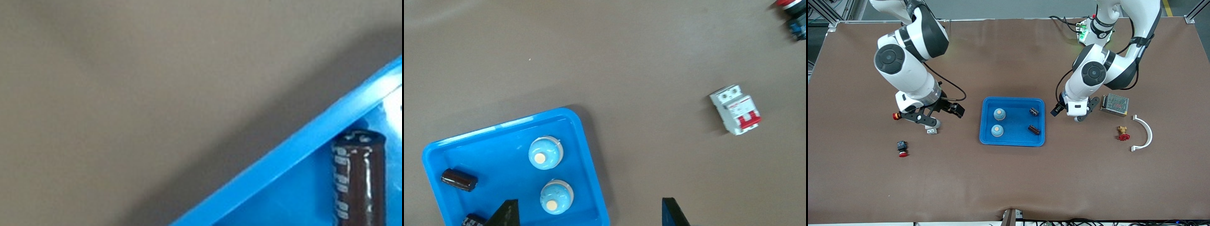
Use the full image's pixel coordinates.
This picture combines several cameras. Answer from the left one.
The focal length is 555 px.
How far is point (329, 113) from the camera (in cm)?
29.1
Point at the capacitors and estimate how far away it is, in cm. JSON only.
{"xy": [359, 187], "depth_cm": 30.4}
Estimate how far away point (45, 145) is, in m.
0.34
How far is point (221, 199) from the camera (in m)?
0.31
